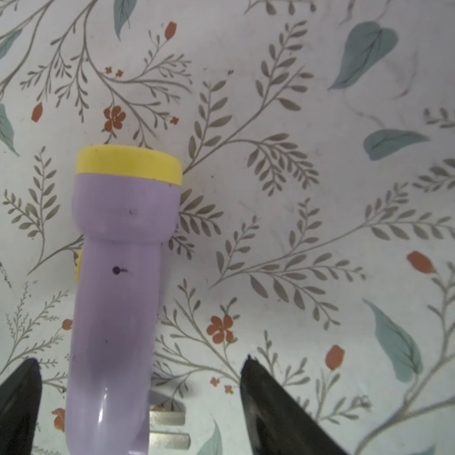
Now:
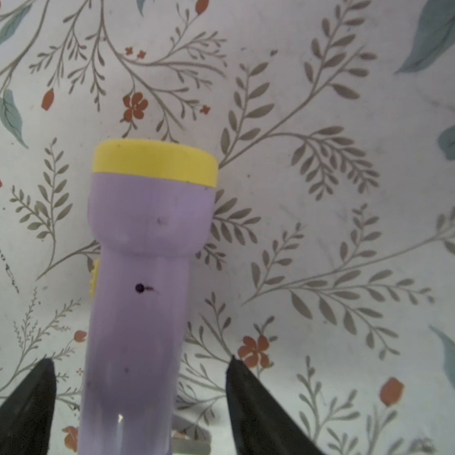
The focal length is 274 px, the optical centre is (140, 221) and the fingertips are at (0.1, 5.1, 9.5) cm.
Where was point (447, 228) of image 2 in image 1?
[373, 216]
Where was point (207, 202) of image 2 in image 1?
[173, 197]
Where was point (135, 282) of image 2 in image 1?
[112, 265]
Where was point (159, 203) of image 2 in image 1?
[132, 198]
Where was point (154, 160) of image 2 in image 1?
[126, 162]
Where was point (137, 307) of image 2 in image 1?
[114, 287]
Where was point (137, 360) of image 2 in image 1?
[115, 332]
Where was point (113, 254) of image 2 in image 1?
[94, 242]
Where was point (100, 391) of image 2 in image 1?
[84, 364]
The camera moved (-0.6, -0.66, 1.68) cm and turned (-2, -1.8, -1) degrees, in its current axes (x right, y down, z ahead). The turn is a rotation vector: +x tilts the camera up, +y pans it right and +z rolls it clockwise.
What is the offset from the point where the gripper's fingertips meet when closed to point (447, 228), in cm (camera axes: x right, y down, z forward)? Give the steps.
Match in image 1: (373, 216)
Lens distortion: small
Without the rotation = (373, 216) rotated by (2, 1.8, 1) degrees = (389, 210)
Disparity in x = 389 - 447 = -58 px
Pixels from centre = 389 - 140 = 249 px
Depth = (focal length * move right - pixels from centre * move ahead) / disparity = (274 * (-0.6) - 249 * 1.68) / (-58) = (-164.4 - 418.32) / (-58) = -582.72 / (-58) = 10.0 cm
Right of the camera = (x - centre x) * depth / focal length = (447 - 140) * 10.0 / 274 = 11.2 cm
Down from the camera = (y - centre y) * depth / focal length = (228 - 221) * 10.0 / 274 = 0.3 cm
From the fingertips = (right, down, depth) - fingertips = (11.2, 0.3, 10.0) - (0.1, 5.1, 9.5) = (11.1, -4.8, 0.5) cm
Is that point where the fingertips would close? no
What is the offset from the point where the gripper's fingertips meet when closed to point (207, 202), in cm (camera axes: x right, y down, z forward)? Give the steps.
Match in image 1: (173, 197)
Lens distortion: small
Without the rotation = (173, 197) rotated by (2, 1.8, 1) degrees = (182, 188)
Disparity in x = 182 - 207 = -25 px
Pixels from centre = 182 - 140 = 42 px
Depth = (focal length * move right - pixels from centre * move ahead) / disparity = (274 * (-0.6) - 42 * 1.68) / (-25) = (-164.4 - 70.56) / (-25) = -234.96 / (-25) = 9.4 cm
Right of the camera = (x - centre x) * depth / focal length = (207 - 140) * 9.4 / 274 = 2.3 cm
Down from the camera = (y - centre y) * depth / focal length = (202 - 221) * 9.4 / 274 = -0.7 cm
From the fingertips = (right, down, depth) - fingertips = (2.3, -0.7, 9.4) - (0.1, 5.1, 9.5) = (2.2, -5.8, -0.1) cm
Is that point where the fingertips would close? no
